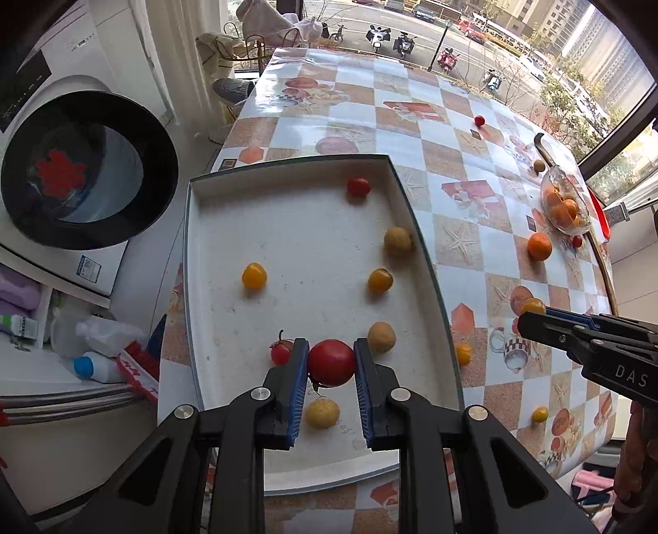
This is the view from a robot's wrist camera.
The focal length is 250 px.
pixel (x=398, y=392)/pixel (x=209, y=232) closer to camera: pixel (x=398, y=392)
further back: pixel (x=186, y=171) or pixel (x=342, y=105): pixel (x=186, y=171)
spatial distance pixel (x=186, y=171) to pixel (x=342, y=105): 0.880 m
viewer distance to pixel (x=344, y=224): 0.248 m
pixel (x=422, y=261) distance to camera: 0.218 m
